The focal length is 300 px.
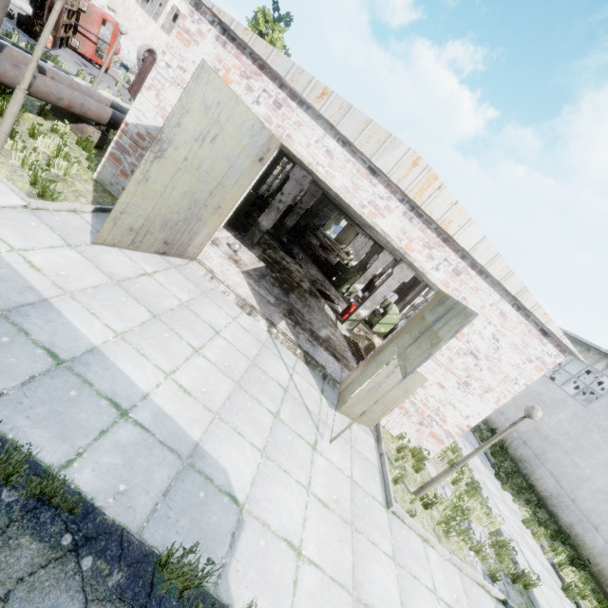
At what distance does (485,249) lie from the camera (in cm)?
726

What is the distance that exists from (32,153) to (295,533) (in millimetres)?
8788

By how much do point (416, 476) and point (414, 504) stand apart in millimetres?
1220

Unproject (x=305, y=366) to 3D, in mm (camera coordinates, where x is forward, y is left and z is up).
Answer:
(8555, -40, -1751)

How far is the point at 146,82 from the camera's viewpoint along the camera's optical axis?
7523 millimetres

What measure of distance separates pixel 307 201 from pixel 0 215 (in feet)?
50.6

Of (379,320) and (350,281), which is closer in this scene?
(379,320)

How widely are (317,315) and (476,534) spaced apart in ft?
26.9

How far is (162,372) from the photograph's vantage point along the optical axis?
486 cm

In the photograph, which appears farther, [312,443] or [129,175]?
[129,175]

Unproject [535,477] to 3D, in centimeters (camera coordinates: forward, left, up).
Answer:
(1602, -1219, -913)

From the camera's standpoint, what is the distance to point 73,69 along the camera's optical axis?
632 inches

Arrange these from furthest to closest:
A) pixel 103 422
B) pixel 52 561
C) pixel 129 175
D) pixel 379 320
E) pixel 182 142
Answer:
pixel 379 320, pixel 129 175, pixel 182 142, pixel 103 422, pixel 52 561

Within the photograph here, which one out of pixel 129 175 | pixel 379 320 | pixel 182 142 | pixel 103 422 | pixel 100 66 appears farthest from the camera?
pixel 100 66

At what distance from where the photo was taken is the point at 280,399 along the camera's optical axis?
6.53 m

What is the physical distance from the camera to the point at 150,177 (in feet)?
18.8

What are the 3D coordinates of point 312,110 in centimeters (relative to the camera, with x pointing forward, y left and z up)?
(721, -19, 459)

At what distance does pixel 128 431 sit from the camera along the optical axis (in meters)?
3.78

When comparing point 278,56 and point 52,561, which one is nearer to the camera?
point 52,561

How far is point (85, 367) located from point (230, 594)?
318 centimetres

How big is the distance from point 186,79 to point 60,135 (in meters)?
4.20

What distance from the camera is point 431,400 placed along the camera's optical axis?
8.70 metres

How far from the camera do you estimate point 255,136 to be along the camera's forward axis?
6.73 metres
